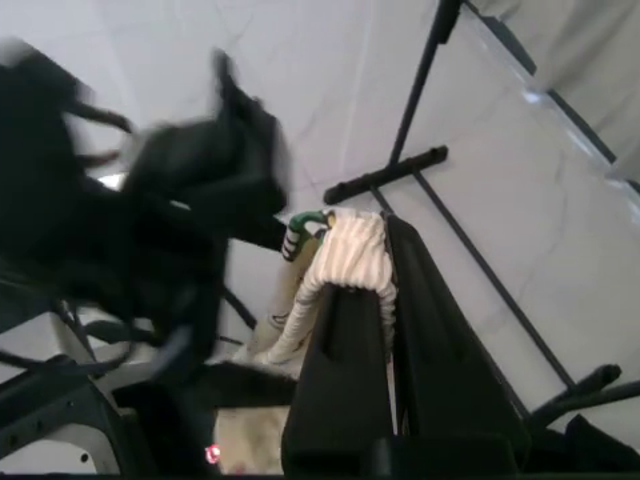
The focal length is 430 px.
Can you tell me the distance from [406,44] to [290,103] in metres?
0.512

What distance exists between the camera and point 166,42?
140.4 centimetres

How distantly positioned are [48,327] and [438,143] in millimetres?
1140

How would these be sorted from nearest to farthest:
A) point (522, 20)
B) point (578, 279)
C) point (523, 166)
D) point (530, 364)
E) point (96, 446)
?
point (96, 446)
point (530, 364)
point (578, 279)
point (523, 166)
point (522, 20)

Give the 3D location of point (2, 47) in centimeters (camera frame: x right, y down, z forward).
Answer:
(-95.1, -57.8, 132.1)

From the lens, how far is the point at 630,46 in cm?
117.8

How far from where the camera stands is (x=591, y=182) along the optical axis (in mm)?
1276

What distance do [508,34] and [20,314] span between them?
5.520ft

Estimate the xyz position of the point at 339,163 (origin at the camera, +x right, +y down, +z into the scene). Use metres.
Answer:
(0.057, -0.219, 1.237)

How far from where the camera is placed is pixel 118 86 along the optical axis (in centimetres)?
129.5

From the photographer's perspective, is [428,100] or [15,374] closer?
[15,374]

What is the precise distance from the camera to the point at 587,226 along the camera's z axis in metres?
1.201

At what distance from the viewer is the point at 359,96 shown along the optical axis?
1370mm

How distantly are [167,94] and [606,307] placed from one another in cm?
136.5

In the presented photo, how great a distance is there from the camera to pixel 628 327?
3.481 ft

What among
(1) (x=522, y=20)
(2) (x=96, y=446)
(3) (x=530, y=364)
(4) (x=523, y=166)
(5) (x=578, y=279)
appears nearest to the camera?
(2) (x=96, y=446)

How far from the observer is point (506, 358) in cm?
99.9

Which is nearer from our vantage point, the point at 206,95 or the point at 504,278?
the point at 504,278

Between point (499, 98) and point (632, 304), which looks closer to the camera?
point (632, 304)

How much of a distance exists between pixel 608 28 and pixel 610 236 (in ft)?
1.999

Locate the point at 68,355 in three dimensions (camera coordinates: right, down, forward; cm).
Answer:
(-24.8, 11.4, 43.3)

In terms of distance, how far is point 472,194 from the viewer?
4.011 feet

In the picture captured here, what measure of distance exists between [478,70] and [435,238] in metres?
0.723
